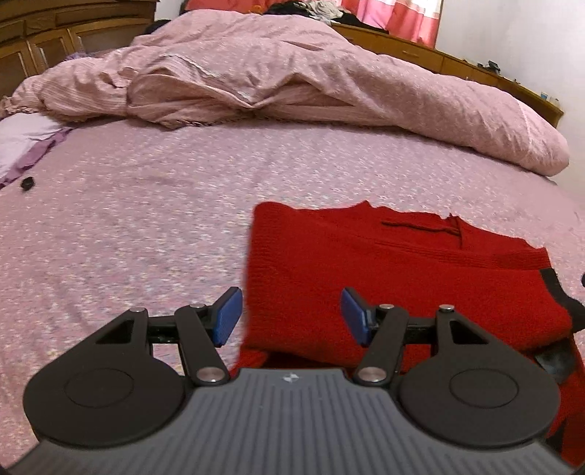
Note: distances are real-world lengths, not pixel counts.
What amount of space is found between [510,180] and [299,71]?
0.571 metres

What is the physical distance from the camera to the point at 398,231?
321mm

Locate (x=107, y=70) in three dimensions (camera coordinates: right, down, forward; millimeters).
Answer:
(-470, -405, 487)

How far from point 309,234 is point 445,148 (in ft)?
1.740

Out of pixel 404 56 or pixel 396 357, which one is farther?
pixel 404 56

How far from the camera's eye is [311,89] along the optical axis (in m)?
0.513

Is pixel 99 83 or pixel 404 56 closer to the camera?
pixel 99 83

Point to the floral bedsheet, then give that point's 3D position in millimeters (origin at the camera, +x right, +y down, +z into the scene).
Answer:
(146, 219), at (-175, -12, 296)

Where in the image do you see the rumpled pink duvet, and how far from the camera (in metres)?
(293, 73), 0.475 metres

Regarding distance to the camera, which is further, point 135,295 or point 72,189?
point 72,189

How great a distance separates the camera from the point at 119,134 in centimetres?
48.5

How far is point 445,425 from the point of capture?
3.9cm

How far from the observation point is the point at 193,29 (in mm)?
852

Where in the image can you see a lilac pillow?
(22, 135)

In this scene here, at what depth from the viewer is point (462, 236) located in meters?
0.319

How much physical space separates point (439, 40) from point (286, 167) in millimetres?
2735

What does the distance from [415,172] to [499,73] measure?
2561 millimetres

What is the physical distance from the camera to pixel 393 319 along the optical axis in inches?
3.57

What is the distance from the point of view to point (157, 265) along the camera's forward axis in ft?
0.808

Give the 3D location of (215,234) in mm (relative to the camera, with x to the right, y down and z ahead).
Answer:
(-84, 5, 289)
